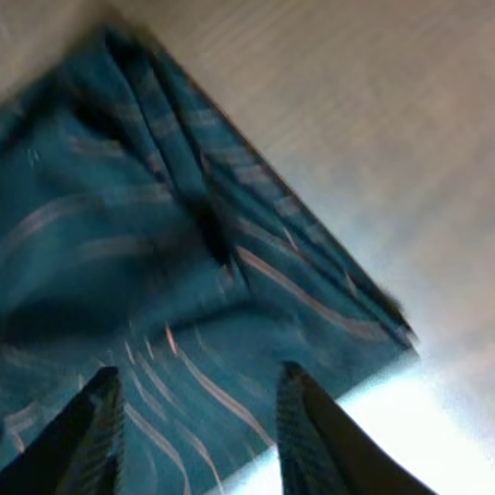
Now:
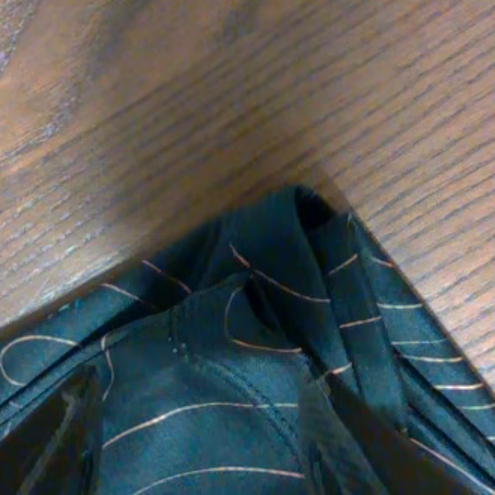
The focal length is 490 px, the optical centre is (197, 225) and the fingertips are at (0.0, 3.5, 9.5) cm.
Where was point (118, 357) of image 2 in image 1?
out of view
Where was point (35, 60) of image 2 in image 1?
out of view
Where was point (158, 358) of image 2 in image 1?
[23, 172]
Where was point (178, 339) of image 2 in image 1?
[34, 155]
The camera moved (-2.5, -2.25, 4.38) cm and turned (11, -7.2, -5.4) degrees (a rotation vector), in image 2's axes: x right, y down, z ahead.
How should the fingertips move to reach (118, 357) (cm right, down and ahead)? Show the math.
In image 1: out of view, so can't triangulate
Depth ≈ 12.8 cm
Right of the camera = (x − centre x) × depth / focal length = (118 − 197) × 12.8 / 490 = -2.1 cm
Down from the camera = (y − centre y) × depth / focal length = (357 − 225) × 12.8 / 490 = 3.4 cm
From the fingertips = (right, down, depth) − fingertips = (-2.1, 3.4, 12.8) − (0.0, 3.5, 9.5) = (-2.1, -0.1, 3.3) cm
Would closing now pinch that exact spot? no
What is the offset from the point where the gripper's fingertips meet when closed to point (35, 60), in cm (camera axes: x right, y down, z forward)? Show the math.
In image 1: out of view, so can't triangulate
Depth ≈ 12.4 cm
Right of the camera = (x − centre x) × depth / focal length = (35 − 197) × 12.4 / 490 = -4.1 cm
Down from the camera = (y − centre y) × depth / focal length = (60 − 225) × 12.4 / 490 = -4.2 cm
From the fingertips = (right, down, depth) − fingertips = (-4.1, -4.2, 12.4) − (0.0, 3.5, 9.5) = (-4.1, -7.7, 2.9) cm
Would closing now pinch that exact spot? no
